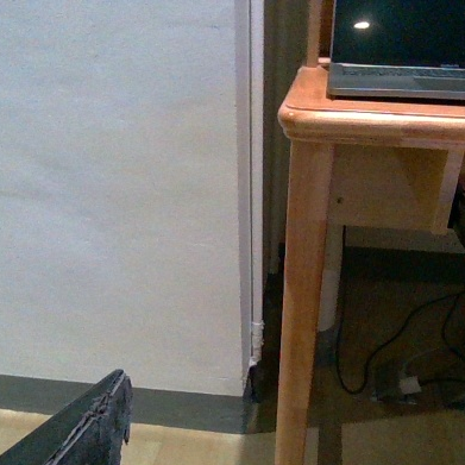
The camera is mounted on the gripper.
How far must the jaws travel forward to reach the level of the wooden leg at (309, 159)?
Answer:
Around 33.5 cm
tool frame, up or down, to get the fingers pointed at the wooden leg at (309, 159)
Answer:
Down
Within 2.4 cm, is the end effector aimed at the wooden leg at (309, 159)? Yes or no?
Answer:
No
